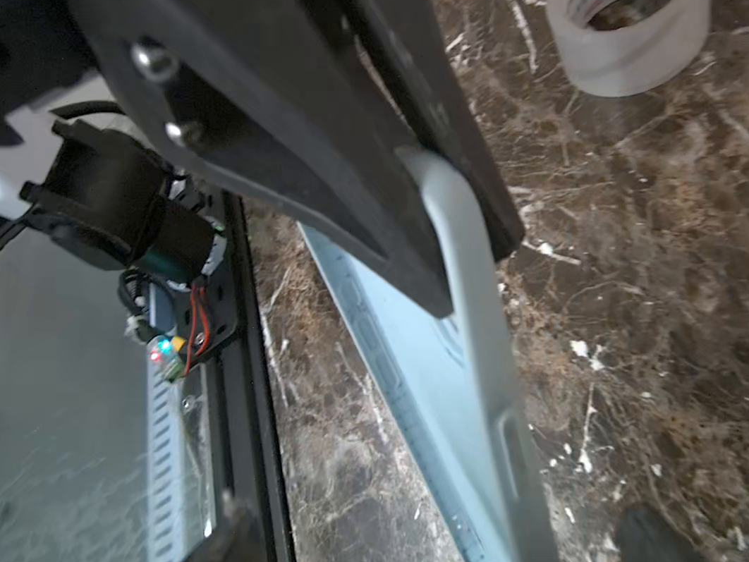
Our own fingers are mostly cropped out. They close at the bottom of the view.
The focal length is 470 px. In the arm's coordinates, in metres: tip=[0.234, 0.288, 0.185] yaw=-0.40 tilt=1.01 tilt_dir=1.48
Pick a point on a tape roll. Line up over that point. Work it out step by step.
Tape roll: pixel (631, 3)
Spot straight below the gripper: (593, 530)
Gap right in the image ≈ 0.073 m
Gap up in the image ≈ 0.316 m
Image right, in the arm's axes = (cos(yaw), sin(yaw)) = (cos(-0.40), sin(-0.40)) = (0.921, -0.389)
Image up, in the arm's axes = (-sin(yaw), cos(yaw)) = (0.389, 0.921)
Move = gap right * image right + gap up * image up = 0.073 * (0.921, -0.389) + 0.316 * (0.389, 0.921) = (0.190, 0.263) m
New position = tip + move = (0.234, 0.288) + (0.190, 0.263) = (0.424, 0.551) m
Distance to move = sqrt(0.190^2 + 0.263^2) = 0.324 m
Lined up before the move (within 0.02 m)? 0.324 >= 0.02, so no
